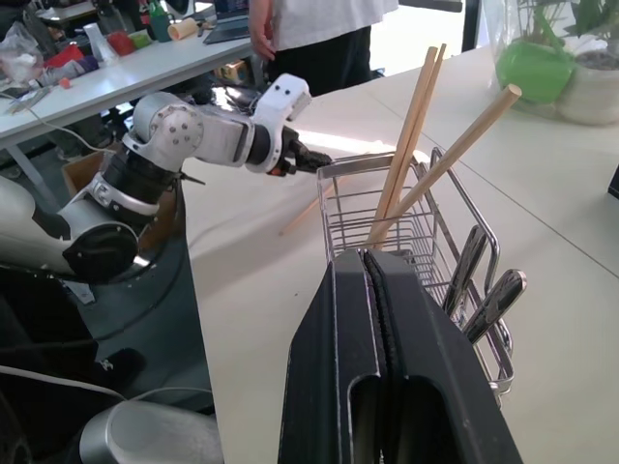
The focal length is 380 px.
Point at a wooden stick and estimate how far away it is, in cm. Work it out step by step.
Pixel: (424, 76)
Edges: (379, 220), (433, 47)
Apparent span = √((433 − 379)² + (220 − 47)²) = 181 px
Physical span ≈ 14.3 cm
Depth = focal length × physical span ÷ apparent span = 380 × 14.3 ÷ 181 = 30.0 cm
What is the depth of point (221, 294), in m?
0.433
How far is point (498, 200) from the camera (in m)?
0.480
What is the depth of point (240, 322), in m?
0.401
